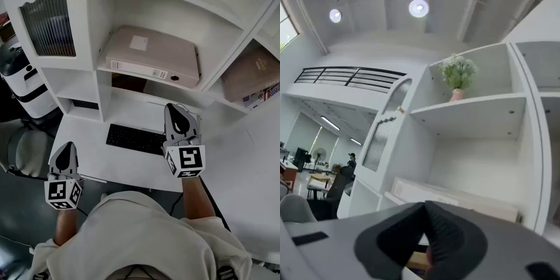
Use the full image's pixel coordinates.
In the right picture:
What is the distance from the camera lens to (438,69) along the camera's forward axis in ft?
1.677

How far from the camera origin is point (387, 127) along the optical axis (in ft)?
1.631

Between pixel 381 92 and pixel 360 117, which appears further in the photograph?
pixel 360 117

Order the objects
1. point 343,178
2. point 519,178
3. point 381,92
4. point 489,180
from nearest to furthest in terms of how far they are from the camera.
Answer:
point 519,178
point 489,180
point 343,178
point 381,92

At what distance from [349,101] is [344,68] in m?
1.497

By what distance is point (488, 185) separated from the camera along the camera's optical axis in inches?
13.63

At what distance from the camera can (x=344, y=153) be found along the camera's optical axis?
17.329 feet

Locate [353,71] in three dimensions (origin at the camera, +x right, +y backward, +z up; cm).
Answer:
(-189.9, -261.7, 196.2)

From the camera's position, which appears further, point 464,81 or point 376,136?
point 376,136

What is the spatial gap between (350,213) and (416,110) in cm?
61.8

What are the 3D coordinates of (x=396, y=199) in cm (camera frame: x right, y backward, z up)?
(-6.9, -28.7, -17.1)

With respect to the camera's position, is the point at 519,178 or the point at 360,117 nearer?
the point at 519,178

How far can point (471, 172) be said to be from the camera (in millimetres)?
409

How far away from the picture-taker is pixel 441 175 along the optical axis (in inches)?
19.29

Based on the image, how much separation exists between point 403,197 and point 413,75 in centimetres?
58.8

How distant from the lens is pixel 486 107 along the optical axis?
273mm

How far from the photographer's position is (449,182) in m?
0.449

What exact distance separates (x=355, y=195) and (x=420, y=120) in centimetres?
51.1

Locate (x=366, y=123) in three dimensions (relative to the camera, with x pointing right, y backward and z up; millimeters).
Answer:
(-1552, -3031, 482)

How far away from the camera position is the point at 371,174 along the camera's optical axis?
0.398 m

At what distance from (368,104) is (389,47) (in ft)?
8.075

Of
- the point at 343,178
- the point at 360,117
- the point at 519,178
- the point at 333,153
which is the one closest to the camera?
the point at 519,178

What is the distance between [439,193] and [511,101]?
287 mm
